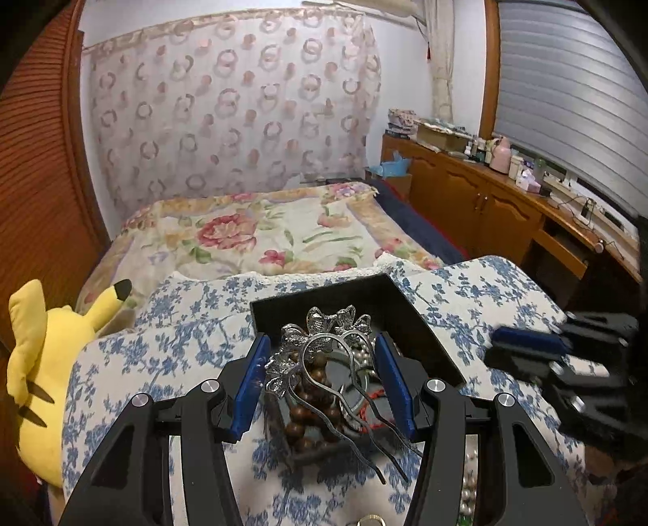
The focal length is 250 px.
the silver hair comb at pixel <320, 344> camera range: 125 millimeters
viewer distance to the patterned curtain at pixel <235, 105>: 1420 millimeters
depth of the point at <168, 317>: 495 millimeters
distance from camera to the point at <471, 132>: 1458 millimeters
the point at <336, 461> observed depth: 150 millimeters
